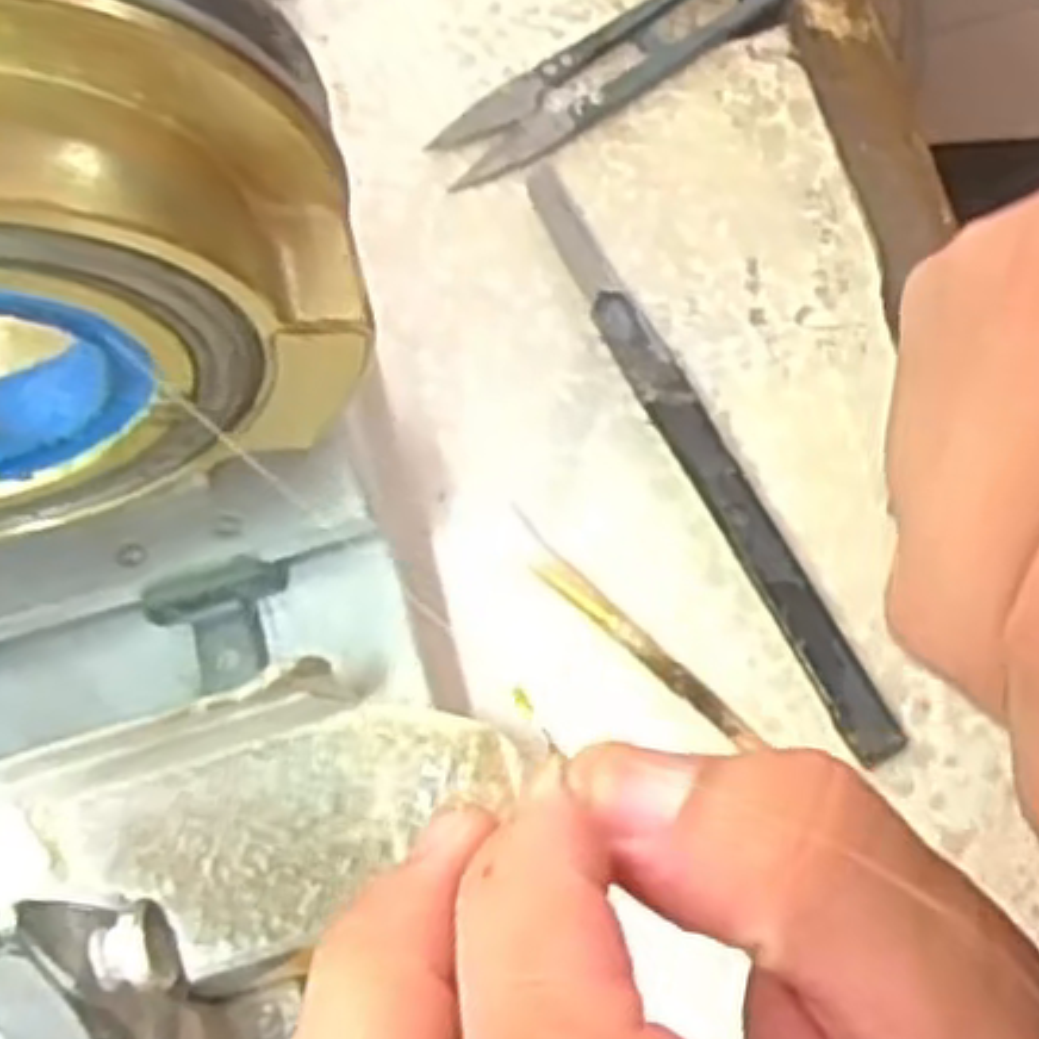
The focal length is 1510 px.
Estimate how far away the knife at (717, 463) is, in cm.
35.3
